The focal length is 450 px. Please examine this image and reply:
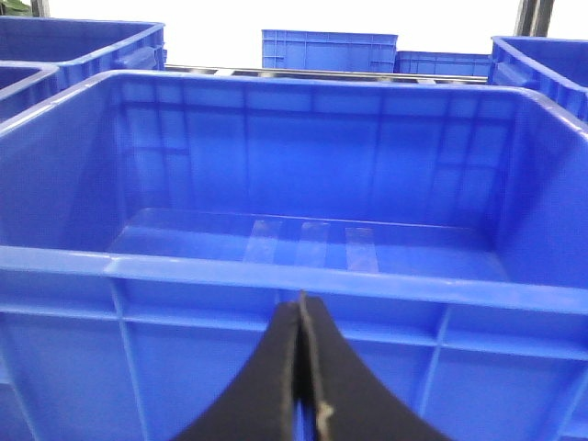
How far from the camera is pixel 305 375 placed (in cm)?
9.3

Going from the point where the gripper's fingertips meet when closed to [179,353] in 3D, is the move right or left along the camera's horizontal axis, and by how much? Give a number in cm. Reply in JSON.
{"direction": "left", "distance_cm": 5.5}

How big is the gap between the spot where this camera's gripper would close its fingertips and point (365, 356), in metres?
0.096

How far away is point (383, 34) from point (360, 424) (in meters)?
1.472

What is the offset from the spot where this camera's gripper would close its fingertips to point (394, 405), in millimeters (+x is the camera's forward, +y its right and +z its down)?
(-47, 13, -2)

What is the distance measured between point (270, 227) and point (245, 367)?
16.58 inches

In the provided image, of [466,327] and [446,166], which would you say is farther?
[446,166]

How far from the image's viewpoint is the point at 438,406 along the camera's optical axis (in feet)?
0.708

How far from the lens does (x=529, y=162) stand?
0.412m

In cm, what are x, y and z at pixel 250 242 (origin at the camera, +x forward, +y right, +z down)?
(48.2, -4.4, 3.4)

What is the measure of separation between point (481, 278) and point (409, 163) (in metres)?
0.135

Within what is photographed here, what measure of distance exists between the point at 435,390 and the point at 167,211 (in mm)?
389

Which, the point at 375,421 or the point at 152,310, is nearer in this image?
the point at 375,421

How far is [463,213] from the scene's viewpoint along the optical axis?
501 millimetres

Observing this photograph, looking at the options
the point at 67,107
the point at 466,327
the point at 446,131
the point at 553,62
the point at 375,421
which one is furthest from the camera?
the point at 553,62

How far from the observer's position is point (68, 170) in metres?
0.387

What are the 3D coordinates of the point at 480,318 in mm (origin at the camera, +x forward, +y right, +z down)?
(185, 77, 44)

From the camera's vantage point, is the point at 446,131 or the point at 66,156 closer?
the point at 66,156

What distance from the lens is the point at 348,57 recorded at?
4.643 feet

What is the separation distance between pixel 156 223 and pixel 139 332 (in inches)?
12.31

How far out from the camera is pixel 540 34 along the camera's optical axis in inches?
67.78

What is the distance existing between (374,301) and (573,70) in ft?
2.412

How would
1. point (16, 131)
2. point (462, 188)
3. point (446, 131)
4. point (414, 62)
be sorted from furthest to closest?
point (414, 62)
point (462, 188)
point (446, 131)
point (16, 131)

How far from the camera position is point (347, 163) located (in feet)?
1.580

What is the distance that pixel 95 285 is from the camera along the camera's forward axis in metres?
0.193

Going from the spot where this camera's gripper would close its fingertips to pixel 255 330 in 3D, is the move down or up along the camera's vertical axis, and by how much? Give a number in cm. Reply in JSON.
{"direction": "down", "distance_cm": 2.0}

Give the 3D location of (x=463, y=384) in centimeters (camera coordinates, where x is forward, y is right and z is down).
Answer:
(20.6, 7.8, 7.9)
